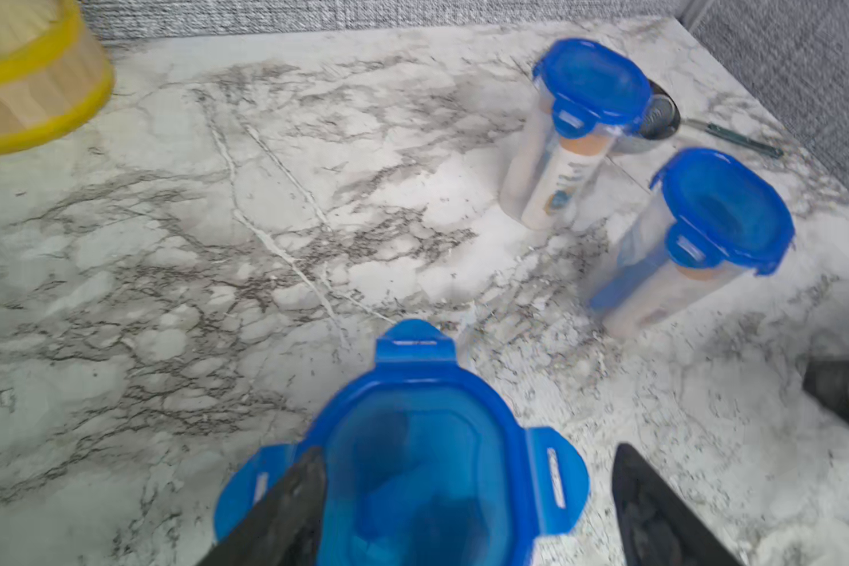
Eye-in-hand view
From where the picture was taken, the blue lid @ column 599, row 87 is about 27.5cm away.
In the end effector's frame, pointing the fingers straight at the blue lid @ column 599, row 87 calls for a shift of 9.9cm right and 5.8cm up.
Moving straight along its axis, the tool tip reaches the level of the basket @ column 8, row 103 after 23.7cm.
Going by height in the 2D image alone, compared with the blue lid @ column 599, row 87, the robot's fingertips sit lower.
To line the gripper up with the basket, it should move 33.6cm left and 4.7cm up.
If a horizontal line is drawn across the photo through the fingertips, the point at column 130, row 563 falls below it.
